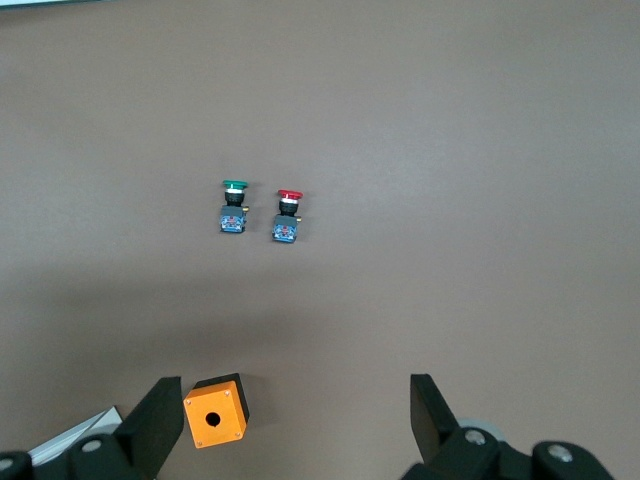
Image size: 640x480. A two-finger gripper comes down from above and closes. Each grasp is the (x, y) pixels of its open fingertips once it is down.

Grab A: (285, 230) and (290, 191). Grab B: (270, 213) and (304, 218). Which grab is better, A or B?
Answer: B

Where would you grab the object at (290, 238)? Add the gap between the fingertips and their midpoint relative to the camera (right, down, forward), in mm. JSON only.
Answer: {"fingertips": [[270, 214], [304, 218]], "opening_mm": 53, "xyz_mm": [-54, -39, 604]}

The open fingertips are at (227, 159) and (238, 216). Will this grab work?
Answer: No

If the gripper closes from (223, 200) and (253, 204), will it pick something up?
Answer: Yes

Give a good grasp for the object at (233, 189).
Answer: [[219, 204], [255, 208]]

